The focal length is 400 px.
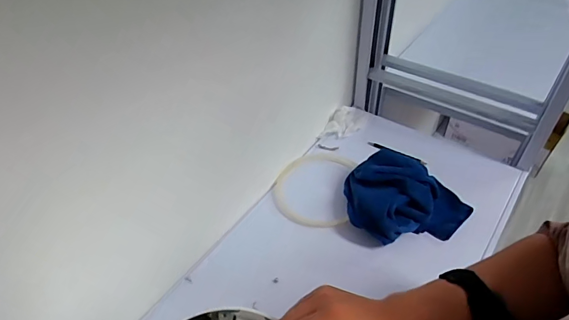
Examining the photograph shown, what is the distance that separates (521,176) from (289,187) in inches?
19.56

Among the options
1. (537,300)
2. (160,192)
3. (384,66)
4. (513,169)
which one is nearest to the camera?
(537,300)

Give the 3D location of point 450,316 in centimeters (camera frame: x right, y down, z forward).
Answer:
(16.7, 15.7, 39.8)

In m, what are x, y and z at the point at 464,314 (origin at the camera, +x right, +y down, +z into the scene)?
(0.182, 0.156, 0.402)

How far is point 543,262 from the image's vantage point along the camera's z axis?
0.416 metres

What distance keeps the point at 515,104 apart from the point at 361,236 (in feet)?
1.464

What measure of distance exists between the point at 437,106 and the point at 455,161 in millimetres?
174

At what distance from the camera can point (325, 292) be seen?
1.243 feet

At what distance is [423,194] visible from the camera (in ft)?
2.334

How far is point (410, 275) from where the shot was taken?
0.706m

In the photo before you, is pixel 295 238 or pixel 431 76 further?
pixel 431 76

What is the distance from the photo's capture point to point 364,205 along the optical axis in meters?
0.733

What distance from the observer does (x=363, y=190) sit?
76.0 cm

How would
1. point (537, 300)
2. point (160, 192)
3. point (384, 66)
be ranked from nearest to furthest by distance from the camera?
1. point (537, 300)
2. point (384, 66)
3. point (160, 192)

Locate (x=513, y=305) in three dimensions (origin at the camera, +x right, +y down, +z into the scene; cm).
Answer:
(22.8, 14.5, 39.7)

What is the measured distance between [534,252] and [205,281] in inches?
19.69

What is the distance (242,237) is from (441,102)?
1.836 ft

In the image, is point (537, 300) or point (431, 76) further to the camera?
point (431, 76)

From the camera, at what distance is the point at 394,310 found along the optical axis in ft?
1.273

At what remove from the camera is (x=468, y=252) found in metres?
0.717

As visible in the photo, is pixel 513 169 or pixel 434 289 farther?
pixel 513 169

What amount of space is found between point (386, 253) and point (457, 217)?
0.160 m

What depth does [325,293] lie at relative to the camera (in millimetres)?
376
